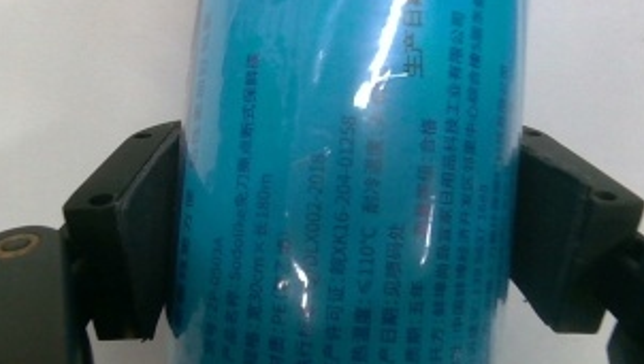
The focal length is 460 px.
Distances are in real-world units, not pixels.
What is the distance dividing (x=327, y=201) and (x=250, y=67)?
2.5 centimetres

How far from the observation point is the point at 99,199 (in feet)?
0.247

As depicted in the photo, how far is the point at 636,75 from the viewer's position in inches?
5.36

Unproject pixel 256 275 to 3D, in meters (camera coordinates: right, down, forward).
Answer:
(-0.010, 0.015, 0.072)

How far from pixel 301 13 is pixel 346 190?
0.028 metres

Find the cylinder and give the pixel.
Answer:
(346, 101)

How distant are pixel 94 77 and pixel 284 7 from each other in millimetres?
60

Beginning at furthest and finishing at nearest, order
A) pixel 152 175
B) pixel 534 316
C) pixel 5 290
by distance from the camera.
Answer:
pixel 534 316 > pixel 152 175 > pixel 5 290

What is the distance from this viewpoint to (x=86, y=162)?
4.24 inches

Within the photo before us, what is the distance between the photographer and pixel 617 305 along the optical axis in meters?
0.078

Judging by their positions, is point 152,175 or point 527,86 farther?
point 527,86

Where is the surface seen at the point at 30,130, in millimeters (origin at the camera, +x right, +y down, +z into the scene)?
(-68, -12, 106)

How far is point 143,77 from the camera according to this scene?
0.366 ft

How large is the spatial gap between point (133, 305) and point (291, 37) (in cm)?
5.2

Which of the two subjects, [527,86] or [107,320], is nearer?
[107,320]

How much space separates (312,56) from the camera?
0.235ft

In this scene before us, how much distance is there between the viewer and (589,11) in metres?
0.135

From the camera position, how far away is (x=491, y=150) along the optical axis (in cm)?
7.8
